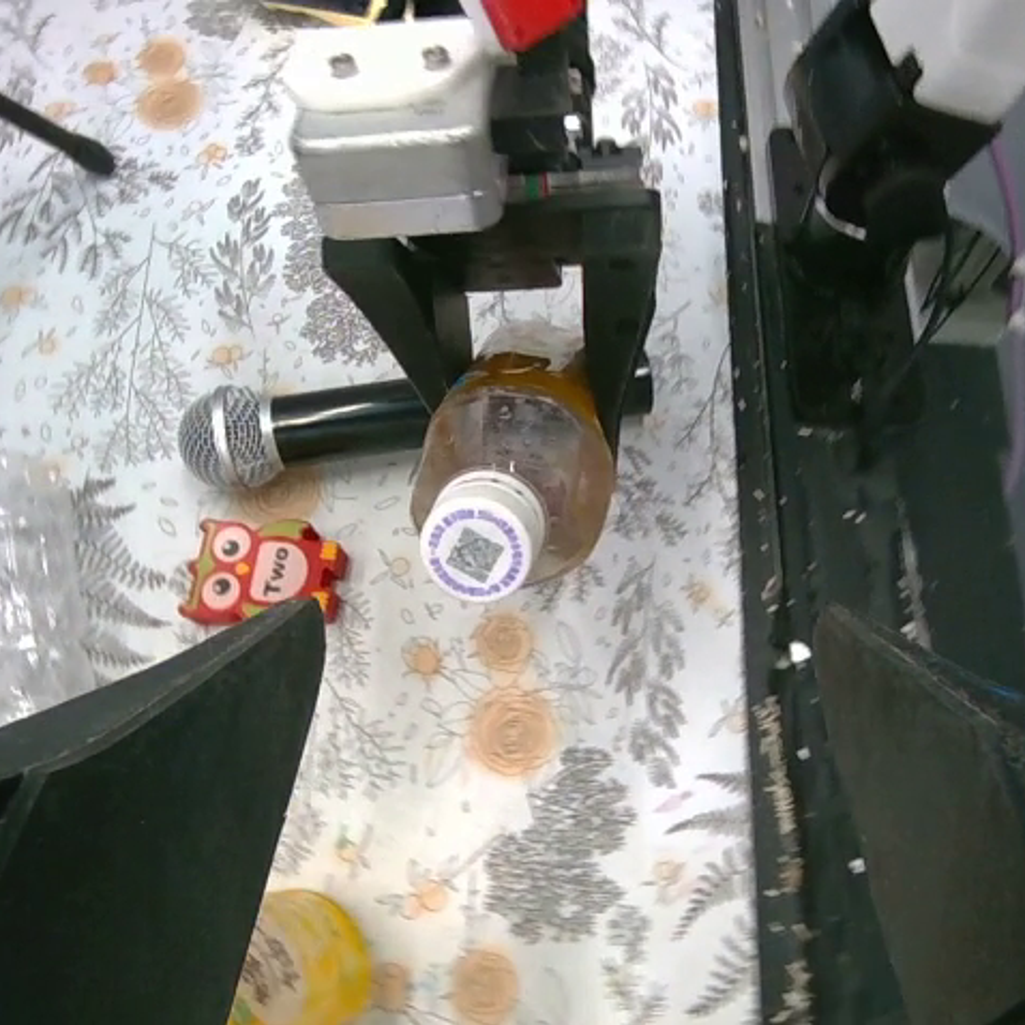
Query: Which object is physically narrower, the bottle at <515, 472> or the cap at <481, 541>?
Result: cap
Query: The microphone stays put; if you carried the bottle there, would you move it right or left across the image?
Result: left
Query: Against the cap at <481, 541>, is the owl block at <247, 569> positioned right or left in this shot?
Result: left
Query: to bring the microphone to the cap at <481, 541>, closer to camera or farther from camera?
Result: closer
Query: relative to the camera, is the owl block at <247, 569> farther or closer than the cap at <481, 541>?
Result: farther
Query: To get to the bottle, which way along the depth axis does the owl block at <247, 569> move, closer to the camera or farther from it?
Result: closer
